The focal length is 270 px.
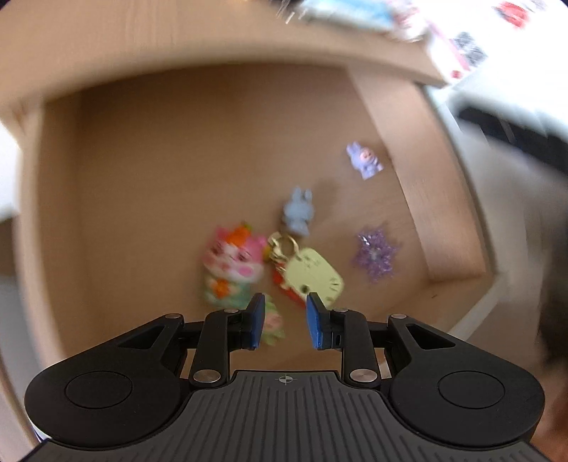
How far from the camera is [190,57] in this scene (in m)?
0.132

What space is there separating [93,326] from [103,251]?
5.9 centimetres

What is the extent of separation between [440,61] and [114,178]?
1.242 feet

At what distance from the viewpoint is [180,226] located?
0.660 ft

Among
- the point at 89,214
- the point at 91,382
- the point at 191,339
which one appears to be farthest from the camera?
the point at 89,214

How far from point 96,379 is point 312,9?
0.242 metres

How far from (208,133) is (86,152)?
0.377 feet

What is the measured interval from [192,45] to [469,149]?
0.313 meters

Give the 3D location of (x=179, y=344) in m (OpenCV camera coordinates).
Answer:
(-0.036, 0.038, 0.080)

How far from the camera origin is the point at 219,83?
238mm

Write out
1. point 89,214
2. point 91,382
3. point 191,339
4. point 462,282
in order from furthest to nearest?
point 462,282
point 89,214
point 191,339
point 91,382

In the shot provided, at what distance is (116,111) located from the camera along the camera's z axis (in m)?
0.191

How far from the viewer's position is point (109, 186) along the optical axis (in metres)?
0.182

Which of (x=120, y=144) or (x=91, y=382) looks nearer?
(x=91, y=382)

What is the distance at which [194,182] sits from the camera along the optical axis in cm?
21.2

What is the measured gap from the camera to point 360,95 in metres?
0.320

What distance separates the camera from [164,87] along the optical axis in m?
0.214

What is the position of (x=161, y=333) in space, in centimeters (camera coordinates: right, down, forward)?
(-4.1, 3.3, 7.7)

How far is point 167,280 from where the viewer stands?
190 millimetres

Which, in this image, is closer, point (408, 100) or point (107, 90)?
point (107, 90)

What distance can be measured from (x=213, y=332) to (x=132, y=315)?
13.6 centimetres

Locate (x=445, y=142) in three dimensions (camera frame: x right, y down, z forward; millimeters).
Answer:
(175, -100, 245)
